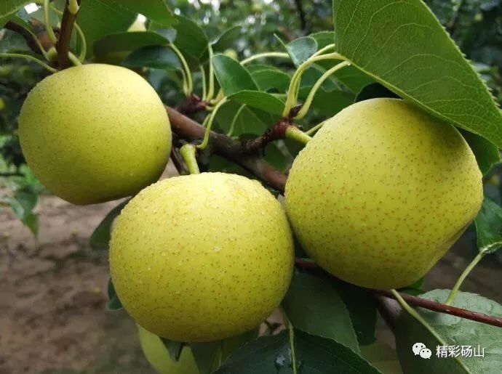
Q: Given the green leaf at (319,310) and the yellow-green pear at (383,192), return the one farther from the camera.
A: The green leaf
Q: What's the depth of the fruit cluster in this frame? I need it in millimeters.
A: About 322mm
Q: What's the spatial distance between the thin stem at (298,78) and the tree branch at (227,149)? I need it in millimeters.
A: About 68mm
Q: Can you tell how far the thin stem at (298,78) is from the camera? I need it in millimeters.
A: About 358mm
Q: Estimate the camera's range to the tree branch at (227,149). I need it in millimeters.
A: About 404mm
